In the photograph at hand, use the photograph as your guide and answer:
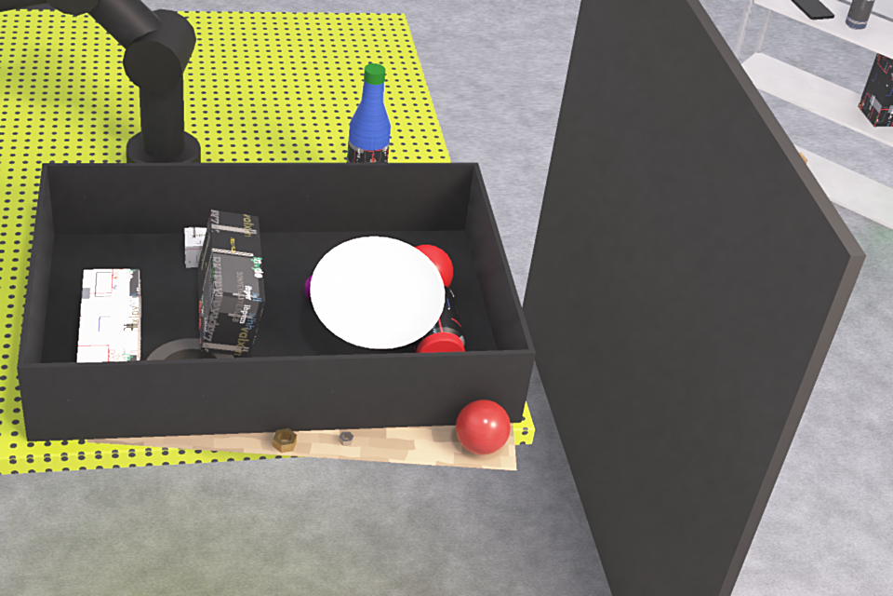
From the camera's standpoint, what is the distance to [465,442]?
5.226ft

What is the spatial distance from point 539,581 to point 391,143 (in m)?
0.884

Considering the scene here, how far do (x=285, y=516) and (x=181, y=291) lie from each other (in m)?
0.839

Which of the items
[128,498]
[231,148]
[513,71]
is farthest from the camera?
[513,71]

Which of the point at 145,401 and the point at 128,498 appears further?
the point at 128,498

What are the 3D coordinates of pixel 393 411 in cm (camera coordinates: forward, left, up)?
(162.2, 6.6, -13.9)

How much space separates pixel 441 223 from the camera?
1.946 m

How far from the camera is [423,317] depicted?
170.7 cm

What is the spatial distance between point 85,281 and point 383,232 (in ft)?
1.493

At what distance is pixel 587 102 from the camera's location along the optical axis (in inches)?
98.36

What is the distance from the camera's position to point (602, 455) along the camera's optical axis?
2.482 metres

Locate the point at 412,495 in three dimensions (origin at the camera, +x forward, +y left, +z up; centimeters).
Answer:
(258.5, 6.6, -38.6)

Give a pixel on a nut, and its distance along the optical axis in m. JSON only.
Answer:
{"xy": [285, 444], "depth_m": 1.582}

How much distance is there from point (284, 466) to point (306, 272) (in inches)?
33.56

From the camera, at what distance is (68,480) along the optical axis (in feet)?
8.272

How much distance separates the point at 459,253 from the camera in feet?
6.292

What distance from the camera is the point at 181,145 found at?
1973 millimetres

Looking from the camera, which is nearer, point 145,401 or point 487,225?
point 145,401

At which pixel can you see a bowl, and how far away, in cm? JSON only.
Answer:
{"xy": [377, 292], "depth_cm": 173.2}
